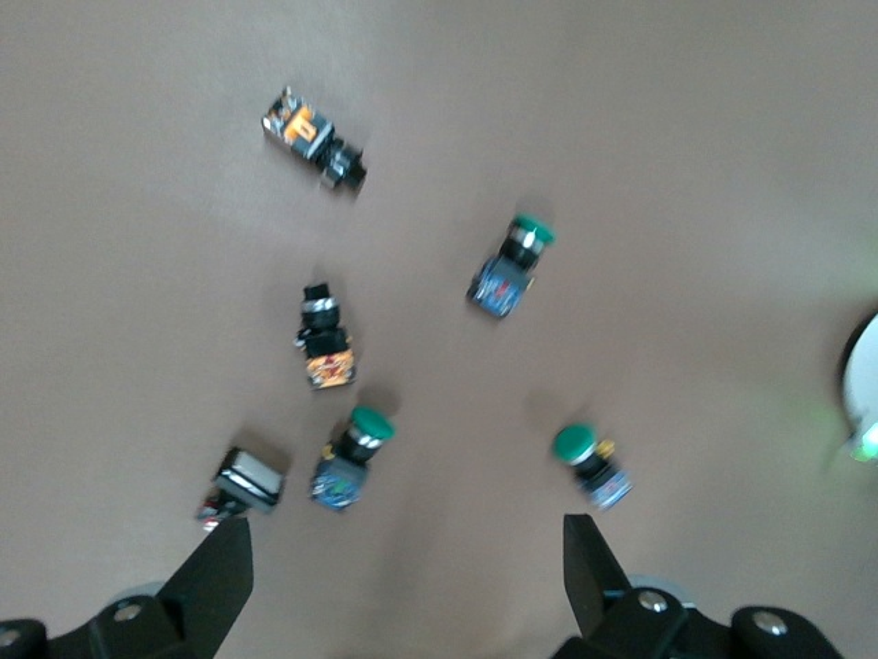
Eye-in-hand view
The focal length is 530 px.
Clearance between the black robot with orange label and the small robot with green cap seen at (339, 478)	6.4 inches
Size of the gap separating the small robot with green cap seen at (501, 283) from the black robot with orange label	4.3 inches
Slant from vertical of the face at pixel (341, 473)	83 degrees
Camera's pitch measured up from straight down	17 degrees
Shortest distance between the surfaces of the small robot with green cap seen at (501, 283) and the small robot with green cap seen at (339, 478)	4.5 inches
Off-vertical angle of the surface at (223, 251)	90 degrees
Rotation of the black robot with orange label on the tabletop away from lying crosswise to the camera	39 degrees
